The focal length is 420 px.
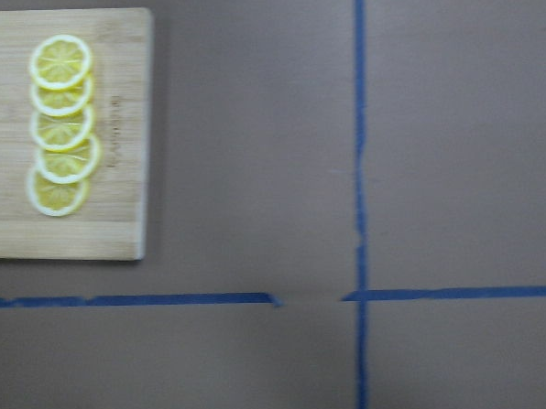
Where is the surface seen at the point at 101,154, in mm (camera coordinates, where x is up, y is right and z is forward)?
(47, -160, 394)

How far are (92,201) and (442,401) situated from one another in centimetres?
37.3

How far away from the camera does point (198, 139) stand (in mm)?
407

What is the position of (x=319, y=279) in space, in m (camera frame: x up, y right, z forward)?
(-0.071, 0.043, 0.399)

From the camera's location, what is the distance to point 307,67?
404 mm

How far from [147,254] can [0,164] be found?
165 mm

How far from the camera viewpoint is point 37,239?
402 millimetres

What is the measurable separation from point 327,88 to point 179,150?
6.06 inches

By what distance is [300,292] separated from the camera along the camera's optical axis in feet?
1.310

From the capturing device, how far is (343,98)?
402 mm

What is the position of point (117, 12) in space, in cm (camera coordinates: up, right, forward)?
(18.1, -14.6, 39.8)

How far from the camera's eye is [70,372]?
0.412 meters

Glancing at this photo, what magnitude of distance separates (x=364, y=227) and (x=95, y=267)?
0.857ft

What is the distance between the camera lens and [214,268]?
405 millimetres

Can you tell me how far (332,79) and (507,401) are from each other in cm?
33.9

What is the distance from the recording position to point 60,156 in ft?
1.302

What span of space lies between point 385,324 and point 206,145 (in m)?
0.238

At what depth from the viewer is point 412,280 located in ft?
1.290
